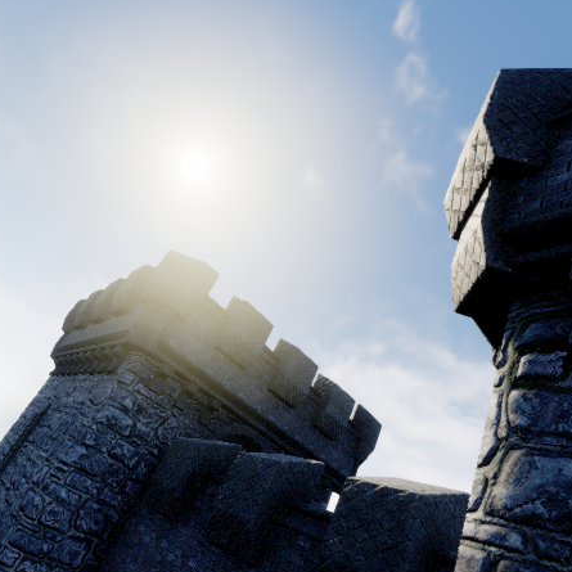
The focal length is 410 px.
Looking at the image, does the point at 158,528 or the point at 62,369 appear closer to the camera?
the point at 158,528

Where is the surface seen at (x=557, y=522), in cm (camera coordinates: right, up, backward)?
(191, -168, -279)

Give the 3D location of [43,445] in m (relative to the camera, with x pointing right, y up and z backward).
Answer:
(-7.63, -5.02, -12.09)

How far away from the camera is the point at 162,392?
1195cm

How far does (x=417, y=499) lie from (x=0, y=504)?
12240 millimetres

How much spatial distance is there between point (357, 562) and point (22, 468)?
38.2 ft

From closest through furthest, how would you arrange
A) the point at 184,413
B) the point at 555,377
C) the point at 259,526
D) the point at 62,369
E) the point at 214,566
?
the point at 555,377 < the point at 259,526 < the point at 214,566 < the point at 184,413 < the point at 62,369

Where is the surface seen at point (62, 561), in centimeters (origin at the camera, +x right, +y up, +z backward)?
(-562, -691, -935)

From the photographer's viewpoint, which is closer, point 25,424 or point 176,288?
point 176,288

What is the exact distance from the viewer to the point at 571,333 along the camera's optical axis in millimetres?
3558

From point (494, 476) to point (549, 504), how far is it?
0.45m

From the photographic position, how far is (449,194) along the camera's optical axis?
20.1ft

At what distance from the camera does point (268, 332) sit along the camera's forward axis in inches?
543

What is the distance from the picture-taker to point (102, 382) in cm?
1223

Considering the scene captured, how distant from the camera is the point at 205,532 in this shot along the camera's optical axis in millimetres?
8093

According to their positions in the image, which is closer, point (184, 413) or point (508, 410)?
point (508, 410)

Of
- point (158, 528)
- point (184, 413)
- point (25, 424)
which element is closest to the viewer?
point (158, 528)

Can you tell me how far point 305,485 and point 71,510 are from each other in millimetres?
6466

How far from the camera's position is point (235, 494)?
7541 mm

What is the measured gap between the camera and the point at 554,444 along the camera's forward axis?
3.17 m

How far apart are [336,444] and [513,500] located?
13496 mm

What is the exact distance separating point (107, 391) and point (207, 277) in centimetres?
451

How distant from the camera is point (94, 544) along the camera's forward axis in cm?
989
